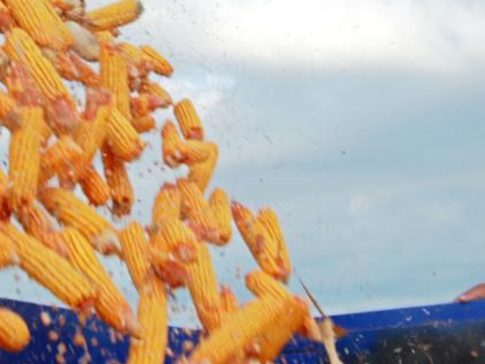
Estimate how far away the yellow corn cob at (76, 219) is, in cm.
252.5
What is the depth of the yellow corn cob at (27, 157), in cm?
247.9
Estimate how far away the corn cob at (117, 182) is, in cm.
292.6
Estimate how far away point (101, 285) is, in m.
2.381
